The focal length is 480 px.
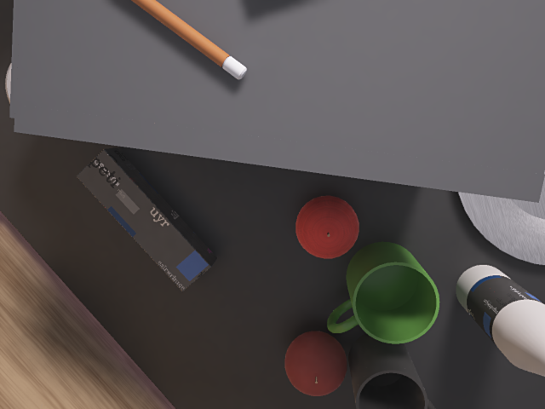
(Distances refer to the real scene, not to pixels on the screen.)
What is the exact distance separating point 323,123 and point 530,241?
1.247ft

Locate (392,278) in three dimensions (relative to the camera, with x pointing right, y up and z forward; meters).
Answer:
(0.143, -0.087, 0.570)

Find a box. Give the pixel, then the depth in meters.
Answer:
(146, 217), 0.545 meters

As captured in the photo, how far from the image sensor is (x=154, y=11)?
27.3 centimetres

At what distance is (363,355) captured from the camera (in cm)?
54.2

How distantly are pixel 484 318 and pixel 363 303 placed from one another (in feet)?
0.472

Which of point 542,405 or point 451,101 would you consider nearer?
point 451,101

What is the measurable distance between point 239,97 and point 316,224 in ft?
0.809

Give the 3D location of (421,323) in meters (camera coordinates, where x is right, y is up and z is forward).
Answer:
(0.157, -0.125, 0.505)

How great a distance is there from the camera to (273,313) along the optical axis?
0.592 meters

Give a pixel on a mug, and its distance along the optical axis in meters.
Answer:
(387, 295), 0.573 meters

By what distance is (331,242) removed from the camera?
1.665ft

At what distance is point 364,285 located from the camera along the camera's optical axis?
1.882ft

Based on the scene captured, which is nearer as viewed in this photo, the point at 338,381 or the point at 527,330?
the point at 527,330

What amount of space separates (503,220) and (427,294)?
0.124m

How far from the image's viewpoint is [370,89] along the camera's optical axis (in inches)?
10.97

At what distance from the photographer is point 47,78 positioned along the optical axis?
0.292m

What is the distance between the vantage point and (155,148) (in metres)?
0.293

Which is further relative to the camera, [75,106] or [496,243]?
[496,243]
